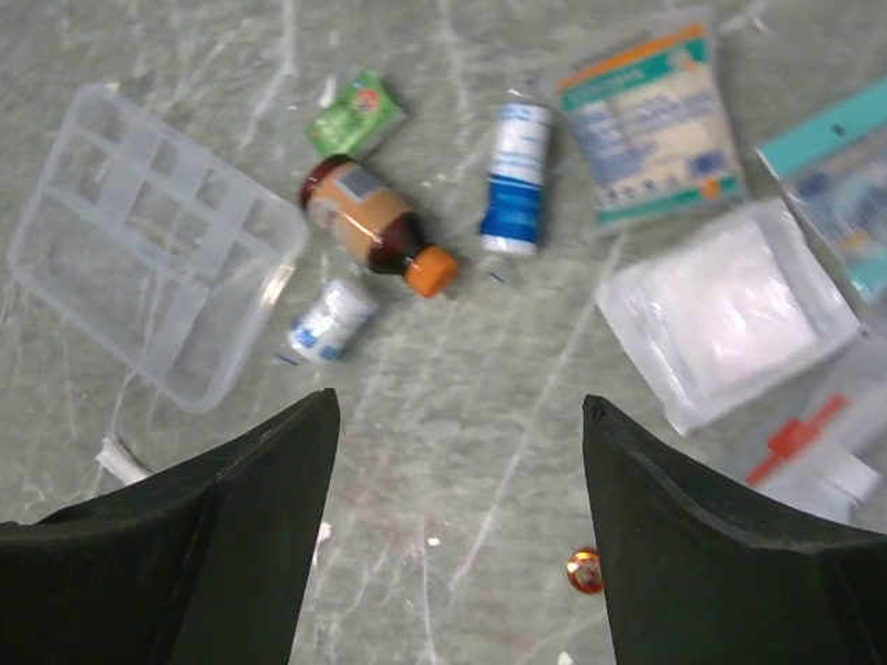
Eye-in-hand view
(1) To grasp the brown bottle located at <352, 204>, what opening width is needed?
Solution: About 0.042 metres.
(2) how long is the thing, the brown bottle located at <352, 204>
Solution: About 0.103 metres.
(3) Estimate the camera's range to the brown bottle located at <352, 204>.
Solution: About 0.344 metres.
